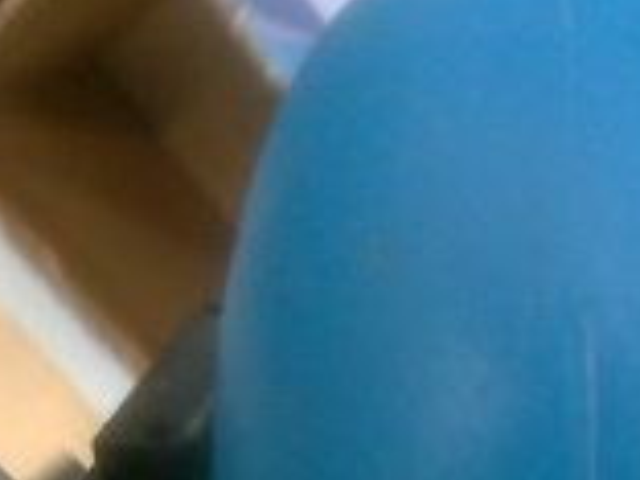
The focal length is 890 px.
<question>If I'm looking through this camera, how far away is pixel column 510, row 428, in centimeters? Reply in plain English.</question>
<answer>Measured from the camera, pixel column 510, row 428 is 6.3 cm away.</answer>
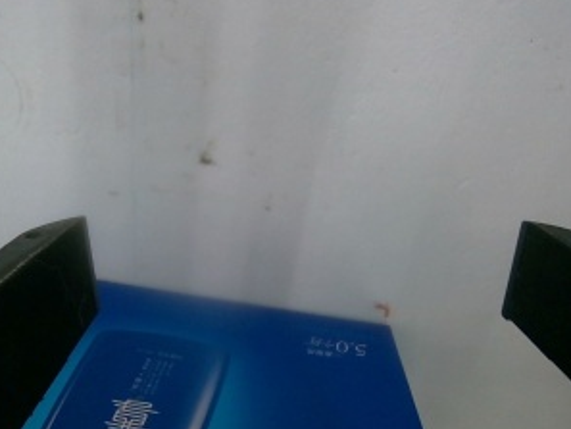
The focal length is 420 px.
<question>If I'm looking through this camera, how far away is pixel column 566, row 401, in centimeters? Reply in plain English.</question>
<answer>Measured from the camera, pixel column 566, row 401 is 27.4 cm away.</answer>
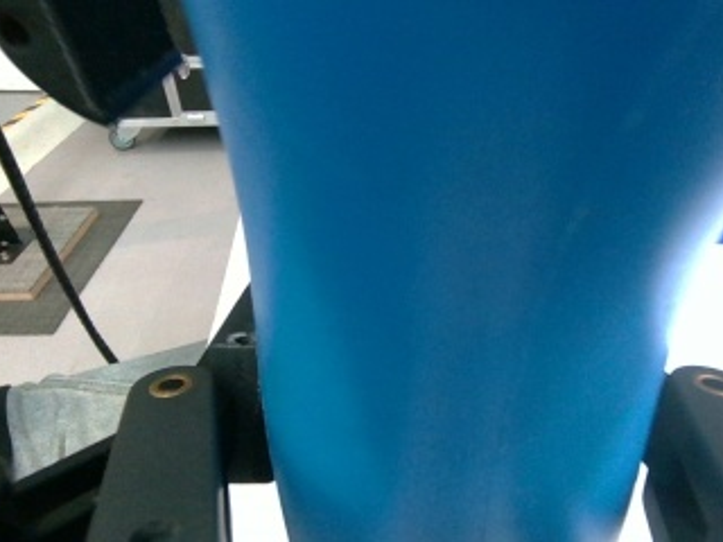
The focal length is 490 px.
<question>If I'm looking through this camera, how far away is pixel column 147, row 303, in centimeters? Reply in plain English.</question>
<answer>Measured from the camera, pixel column 147, row 303 is 118.2 cm away.</answer>
